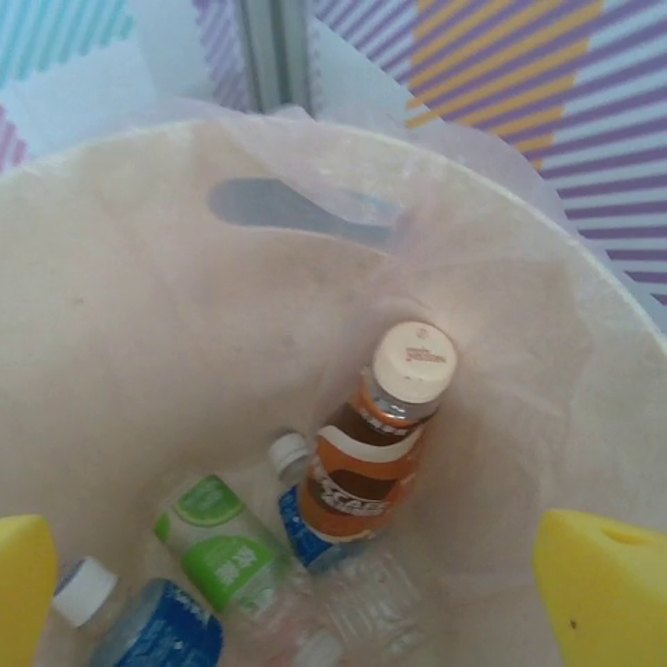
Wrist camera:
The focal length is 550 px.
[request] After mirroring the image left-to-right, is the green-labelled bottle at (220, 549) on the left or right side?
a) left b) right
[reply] b) right
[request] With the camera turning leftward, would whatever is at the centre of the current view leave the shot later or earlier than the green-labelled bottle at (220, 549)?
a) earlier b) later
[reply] a) earlier
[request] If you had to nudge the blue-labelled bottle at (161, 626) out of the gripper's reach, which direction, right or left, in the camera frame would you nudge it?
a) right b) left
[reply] b) left
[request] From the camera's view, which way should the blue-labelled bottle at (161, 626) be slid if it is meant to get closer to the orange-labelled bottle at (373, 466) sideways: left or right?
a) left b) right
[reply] b) right
